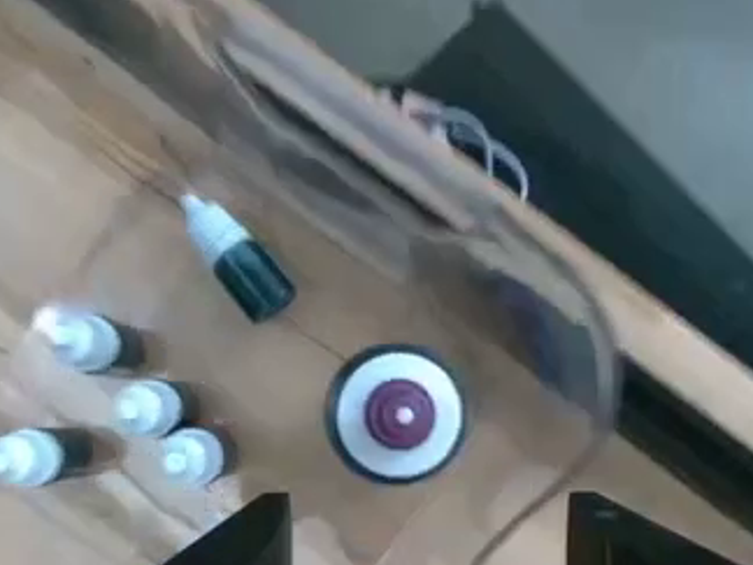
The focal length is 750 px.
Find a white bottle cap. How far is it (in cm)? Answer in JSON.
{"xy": [149, 401], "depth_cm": 22.0}
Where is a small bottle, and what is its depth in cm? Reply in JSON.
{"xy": [252, 277], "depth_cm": 24.4}
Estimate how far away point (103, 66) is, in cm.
26.6
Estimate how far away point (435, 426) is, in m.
0.157
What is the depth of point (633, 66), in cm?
107.0
